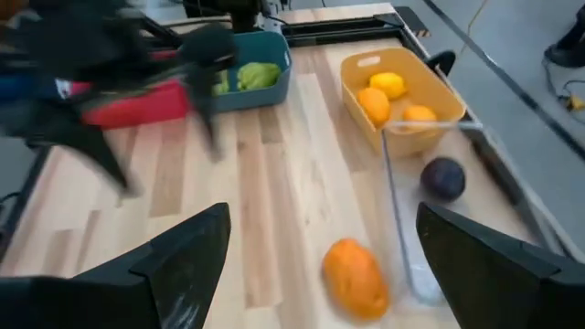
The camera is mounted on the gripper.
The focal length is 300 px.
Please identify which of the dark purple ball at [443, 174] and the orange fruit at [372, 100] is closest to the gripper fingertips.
the dark purple ball

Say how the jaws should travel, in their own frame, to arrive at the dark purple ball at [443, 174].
right: 19.3 cm, down: 9.7 cm, forward: 28.7 cm

